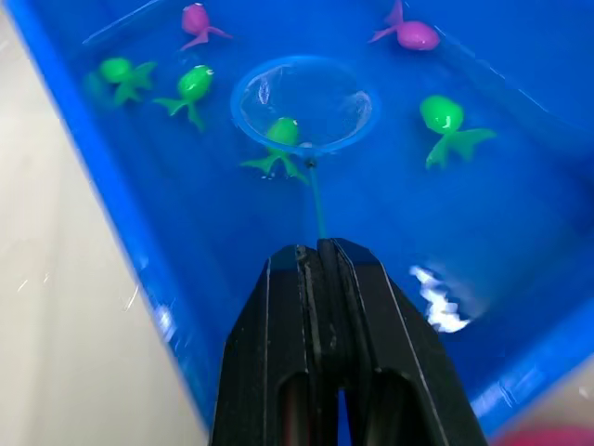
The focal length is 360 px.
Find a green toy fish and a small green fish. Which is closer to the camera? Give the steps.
Green toy fish: pixel (283, 132), depth ≈ 17.6 cm
Small green fish: pixel (116, 70), depth ≈ 21.2 cm
Depths: 17.6 < 21.2
Closer to the camera: green toy fish
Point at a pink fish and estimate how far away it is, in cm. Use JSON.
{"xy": [415, 34], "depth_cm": 19.7}
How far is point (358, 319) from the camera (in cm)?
6.2
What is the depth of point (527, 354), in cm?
8.2
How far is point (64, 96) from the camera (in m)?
0.135
